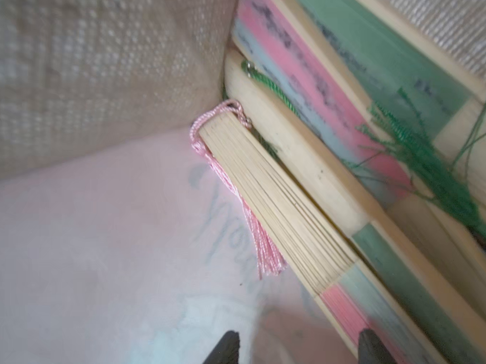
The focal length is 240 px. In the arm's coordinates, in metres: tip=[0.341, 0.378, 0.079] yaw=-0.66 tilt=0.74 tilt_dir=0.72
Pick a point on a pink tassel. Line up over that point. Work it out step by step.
Pink tassel: pixel (269, 257)
Going straight down, the gripper lands at: (264, 324)
Offset right in the picture ≈ 0.002 m
Offset up in the picture ≈ 0.032 m
Picture right, in the arm's axes = (cos(yaw), sin(yaw)) = (cos(-0.66), sin(-0.66)) = (0.790, -0.613)
Picture up, in the arm's axes = (-sin(yaw), cos(yaw)) = (0.613, 0.790)
Move = offset right · picture right + offset up · picture up = 0.002 · (0.790, -0.613) + 0.032 · (0.613, 0.790) = (0.021, 0.024) m
Goal = tip + move = (0.341, 0.378) + (0.021, 0.024) = (0.362, 0.402) m
Length of the move = √(0.021² + 0.024²) = 0.032 m
Lined up already (within 0.02 m)? 0.032 ≥ 0.02, so no
